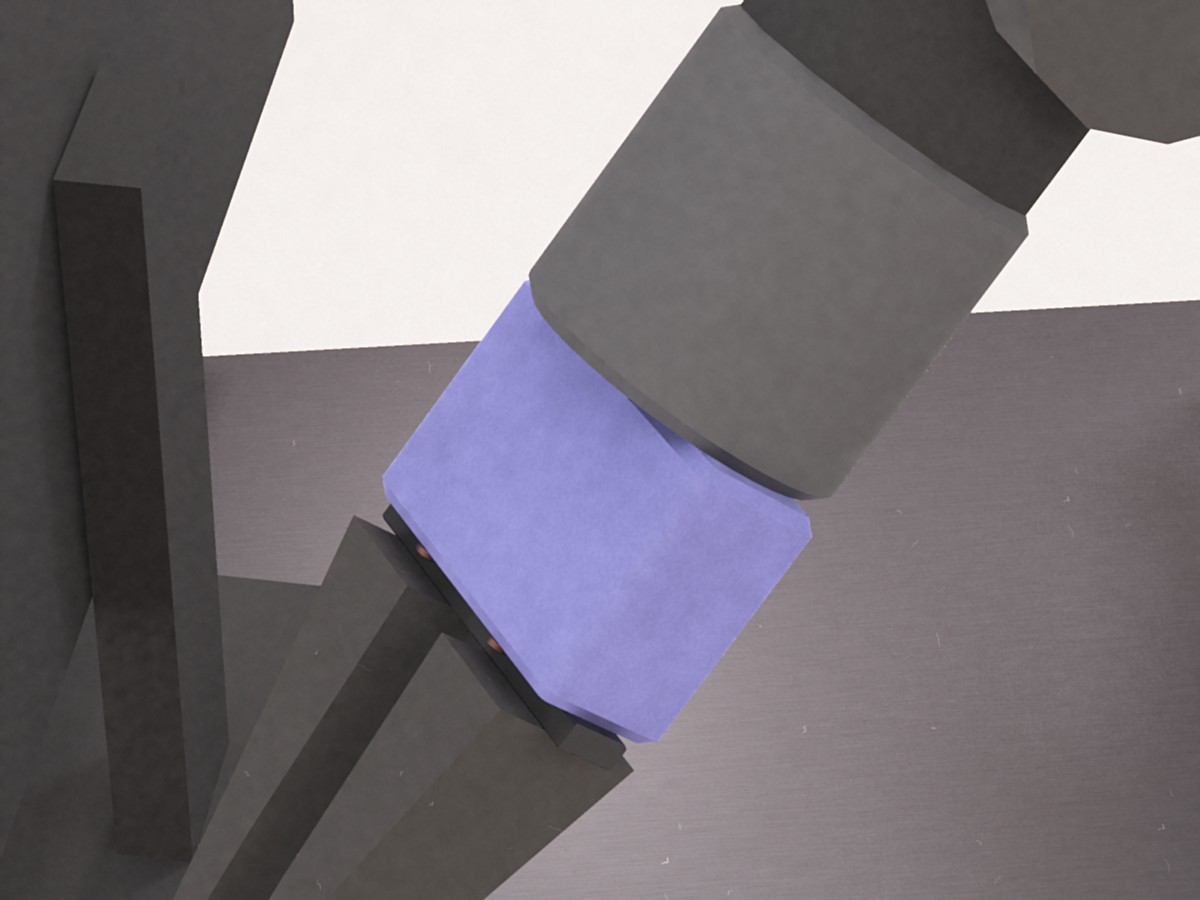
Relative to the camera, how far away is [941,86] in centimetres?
73.6

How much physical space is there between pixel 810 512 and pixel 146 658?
29.9cm

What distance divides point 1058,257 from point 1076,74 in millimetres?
1860

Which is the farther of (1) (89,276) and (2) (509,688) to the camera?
(1) (89,276)

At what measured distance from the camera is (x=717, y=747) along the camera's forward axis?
1365 millimetres

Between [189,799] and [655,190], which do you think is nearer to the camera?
[655,190]

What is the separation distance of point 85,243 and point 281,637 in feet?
0.892

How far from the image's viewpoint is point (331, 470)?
4.824 feet

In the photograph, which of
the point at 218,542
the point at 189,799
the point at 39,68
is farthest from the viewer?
the point at 218,542

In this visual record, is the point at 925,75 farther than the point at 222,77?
No

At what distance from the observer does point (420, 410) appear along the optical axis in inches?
58.91

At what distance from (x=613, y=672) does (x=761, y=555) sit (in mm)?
35

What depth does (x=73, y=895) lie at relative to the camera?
4.253 feet

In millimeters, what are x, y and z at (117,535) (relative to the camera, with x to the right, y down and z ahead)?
(-144, 26, 1220)

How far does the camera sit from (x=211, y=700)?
1311mm

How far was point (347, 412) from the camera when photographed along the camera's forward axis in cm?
149.5

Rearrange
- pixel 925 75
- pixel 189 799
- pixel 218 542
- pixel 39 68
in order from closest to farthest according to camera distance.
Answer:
pixel 925 75 < pixel 39 68 < pixel 189 799 < pixel 218 542

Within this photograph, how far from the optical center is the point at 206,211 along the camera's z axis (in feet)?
4.452

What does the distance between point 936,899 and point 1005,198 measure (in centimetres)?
59.4

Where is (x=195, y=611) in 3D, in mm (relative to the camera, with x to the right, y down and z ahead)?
(-126, 50, 1270)

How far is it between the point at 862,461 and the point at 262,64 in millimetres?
260

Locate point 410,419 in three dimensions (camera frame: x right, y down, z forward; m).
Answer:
(-0.069, -0.011, 1.492)

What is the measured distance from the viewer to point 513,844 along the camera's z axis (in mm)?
783
